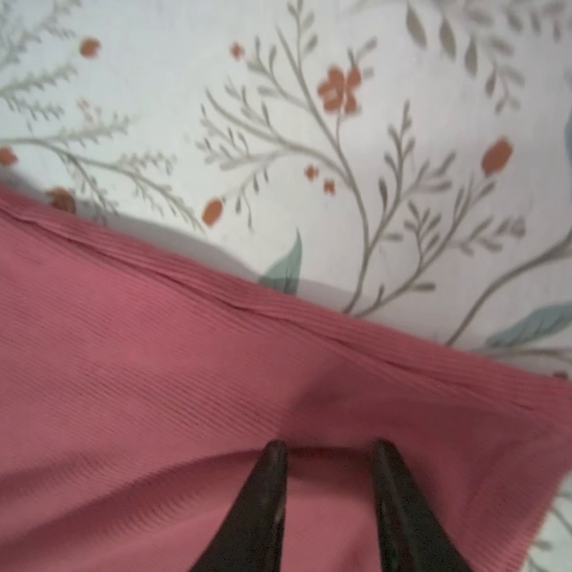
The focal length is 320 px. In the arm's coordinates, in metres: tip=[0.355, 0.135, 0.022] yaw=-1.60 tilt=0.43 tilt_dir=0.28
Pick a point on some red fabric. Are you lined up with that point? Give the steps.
Red fabric: at (94, 376)
Going straight down, the gripper lands at: (330, 450)
Error right in the picture ≈ -0.078 m
Error up in the picture ≈ 0.020 m
Picture right, in the arm's axes = (cos(yaw), sin(yaw)) = (cos(-1.60), sin(-1.60)) = (-0.029, -1.000)
Picture up, in the arm's axes = (-sin(yaw), cos(yaw)) = (1.000, -0.029)
Move = error right × picture right + error up × picture up = -0.078 × (-0.029, -1.000) + 0.020 × (1.000, -0.029) = (0.022, 0.077) m
Target = tip + move = (0.355, 0.135) + (0.022, 0.077) = (0.377, 0.212) m
Distance to move = √(0.022² + 0.077²) = 0.080 m
Lined up (within 0.02 m)? 0.080 ≥ 0.02, so no
